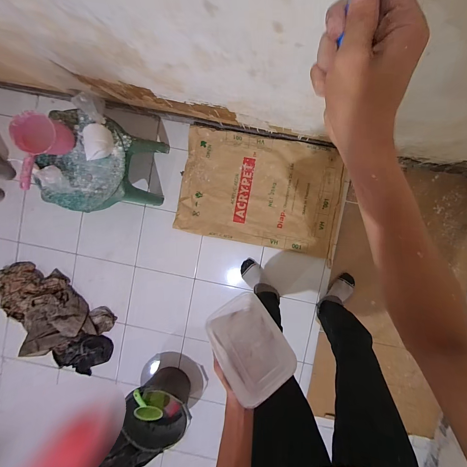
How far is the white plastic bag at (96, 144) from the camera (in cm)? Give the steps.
Opposite edges: (96, 122), (96, 159)
Actual span: about 13.4 cm
Apparent span = 159 - 122 = 37 px
Focal length: about 250 px
Distance = focal length * actual span / apparent span = 250 * 13.4 / 37 = 90.5 cm
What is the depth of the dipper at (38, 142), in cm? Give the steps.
Opposite edges: (26, 111), (26, 190)
Actual span: about 27.5 cm
Apparent span = 190 - 111 = 79 px
Distance = focal length * actual span / apparent span = 250 * 27.5 / 79 = 87.0 cm
